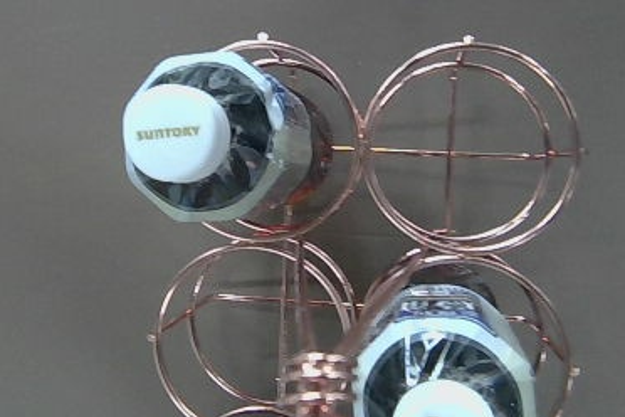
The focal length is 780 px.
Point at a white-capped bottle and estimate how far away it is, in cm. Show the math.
Pixel: (224, 145)
Edge pixels: (217, 53), (235, 217)
Size in pixels = √((235 - 217)² + (217 - 53)²) = 165 px
Actual size ≈ 5.9 cm
Depth = focal length · actual size / size in pixels = 780 · 5.9 / 165 = 27.9 cm
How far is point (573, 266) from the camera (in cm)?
43.7
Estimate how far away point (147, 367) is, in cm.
44.9
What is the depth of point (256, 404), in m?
0.43
